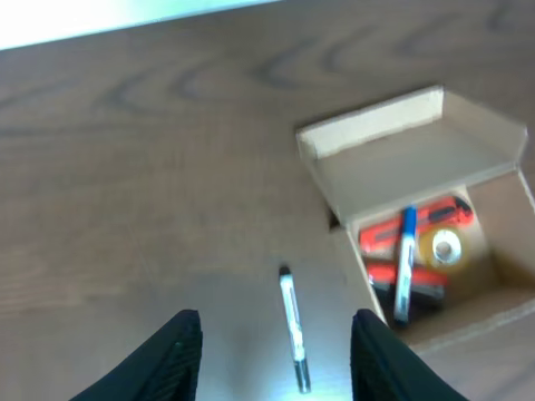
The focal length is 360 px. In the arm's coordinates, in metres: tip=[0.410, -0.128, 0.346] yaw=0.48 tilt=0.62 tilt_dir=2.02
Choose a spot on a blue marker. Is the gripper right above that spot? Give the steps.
Blue marker: pixel (404, 283)
Going straight down, the gripper lands at: (263, 274)
Gap right in the image: about 0.160 m
Gap up in the image: about -0.008 m
Image right, in the arm's axes = (cos(yaw), sin(yaw)) = (cos(0.48), sin(0.48)) = (0.887, 0.462)
Image up, in the arm's axes = (-sin(yaw), cos(yaw)) = (-0.462, 0.887)
Move = gap right * image right + gap up * image up = 0.160 * (0.887, 0.462) + (-0.008) * (-0.462, 0.887) = (0.146, 0.067) m
New position = tip + move = (0.410, -0.128) + (0.146, 0.067) = (0.556, -0.061) m
Distance to move = sqrt(0.146^2 + 0.067^2) = 0.161 m
Lined up (within 0.02 m)? 0.161 >= 0.02, so no
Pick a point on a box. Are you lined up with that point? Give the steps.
Box: pixel (422, 146)
Going straight down, the gripper lands at: (263, 274)
Gap right in the image: about 0.191 m
Gap up in the image: about 0.154 m
Image right, in the arm's axes = (cos(yaw), sin(yaw)) = (cos(0.48), sin(0.48)) = (0.887, 0.462)
Image up, in the arm's axes = (-sin(yaw), cos(yaw)) = (-0.462, 0.887)
Move = gap right * image right + gap up * image up = 0.191 * (0.887, 0.462) + 0.154 * (-0.462, 0.887) = (0.098, 0.225) m
New position = tip + move = (0.410, -0.128) + (0.098, 0.225) = (0.508, 0.097) m
Distance to move = sqrt(0.098^2 + 0.225^2) = 0.245 m
Lined up (within 0.02 m)? 0.245 >= 0.02, so no
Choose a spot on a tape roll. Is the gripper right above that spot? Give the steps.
Tape roll: pixel (443, 250)
Going straight down, the gripper lands at: (263, 274)
Gap right in the image: about 0.223 m
Gap up in the image: about 0.032 m
Image right, in the arm's axes = (cos(yaw), sin(yaw)) = (cos(0.48), sin(0.48)) = (0.887, 0.462)
Image up, in the arm's axes = (-sin(yaw), cos(yaw)) = (-0.462, 0.887)
Move = gap right * image right + gap up * image up = 0.223 * (0.887, 0.462) + 0.032 * (-0.462, 0.887) = (0.183, 0.131) m
New position = tip + move = (0.410, -0.128) + (0.183, 0.131) = (0.593, 0.003) m
Distance to move = sqrt(0.183^2 + 0.131^2) = 0.225 m
Lined up (within 0.02 m)? 0.225 >= 0.02, so no
